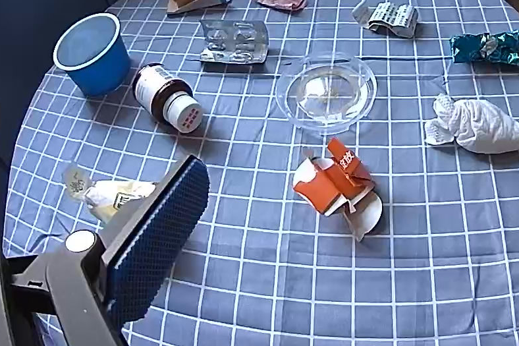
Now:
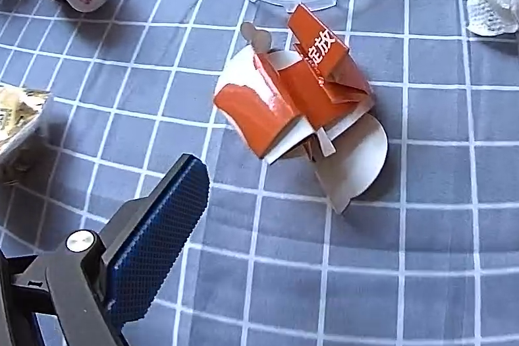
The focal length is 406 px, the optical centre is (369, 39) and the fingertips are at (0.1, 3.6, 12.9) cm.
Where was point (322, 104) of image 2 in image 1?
[348, 187]
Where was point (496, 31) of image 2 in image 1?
[441, 142]
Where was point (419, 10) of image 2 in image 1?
[397, 130]
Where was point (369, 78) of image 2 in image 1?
[370, 172]
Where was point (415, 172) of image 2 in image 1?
[397, 219]
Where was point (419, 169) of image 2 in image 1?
[399, 217]
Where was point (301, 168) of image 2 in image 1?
[339, 219]
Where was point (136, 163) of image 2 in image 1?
[240, 224]
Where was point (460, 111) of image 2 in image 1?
[420, 187]
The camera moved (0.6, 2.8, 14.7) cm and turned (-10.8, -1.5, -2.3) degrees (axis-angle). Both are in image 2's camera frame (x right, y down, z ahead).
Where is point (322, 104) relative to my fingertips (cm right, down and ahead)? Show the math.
Same point in image 1: (348, 187)
Lens distortion: small
Corrected for the turn = (348, 187) rotated by (10.8, 1.5, 2.3) degrees = (355, 104)
Parallax in x = 355 − 322 = 33 px
Pixels from centre = 355 − 369 = -14 px
Depth = (focal length × move right − pixels from centre × move ahead) ÷ parallax = (406 × 0.6 − (-14) × 14.7) ÷ 33 = (243.6 − (-205.8)) ÷ 33 = 449.4 ÷ 33 = 13.6 cm
Right of the camera = (x − centre x) × depth ÷ focal length = (322 − 369) × 13.6 ÷ 406 = -1.6 cm
Down from the camera = (y − centre y) × depth ÷ focal length = (104 − 39) × 13.6 ÷ 406 = 2.2 cm
From the fingertips = (right, down, depth) − fingertips = (-1.6, 2.2, 13.6) − (0.1, 3.6, 12.9) = (-1.7, -1.4, 0.7) cm
If I closed now, would that point be between the fingertips? maybe
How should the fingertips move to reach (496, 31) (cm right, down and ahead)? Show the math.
Same point in image 1: (441, 142)
Lens distortion: small
Corrected for the turn = (441, 142) rotated by (10.8, 1.5, 2.3) degrees = (447, 67)
Parallax in x = 447 − 496 = -49 px
Pixels from centre = 447 − 369 = 78 px
Depth = (focal length × move right − pixels from centre × move ahead) ÷ parallax = (406 × 0.6 − 78 × 14.7) ÷ (-49) = (243.6 − 1146.6) ÷ (-49) = -903 ÷ (-49) = 18.4 cm
Right of the camera ≈ 6.0 cm
Down from the camera ≈ -0.4 cm
From the fingertips = (right, down, depth) − fingertips = (6.0, -0.4, 18.4) − (0.1, 3.6, 12.9) = (5.9, -4.0, 5.5) cm
If I closed now, would that point be between the fingertips? no
